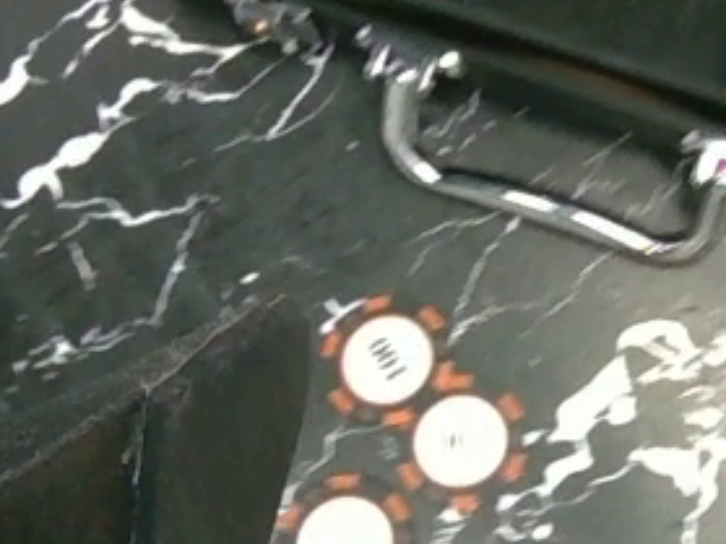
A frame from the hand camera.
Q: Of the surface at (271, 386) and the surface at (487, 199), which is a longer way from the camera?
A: surface at (487, 199)
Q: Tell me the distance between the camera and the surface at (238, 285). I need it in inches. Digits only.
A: 14.7
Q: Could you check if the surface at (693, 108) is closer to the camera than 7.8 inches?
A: No
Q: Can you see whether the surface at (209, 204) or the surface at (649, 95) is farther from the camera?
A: surface at (209, 204)
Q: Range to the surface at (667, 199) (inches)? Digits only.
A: 13.9
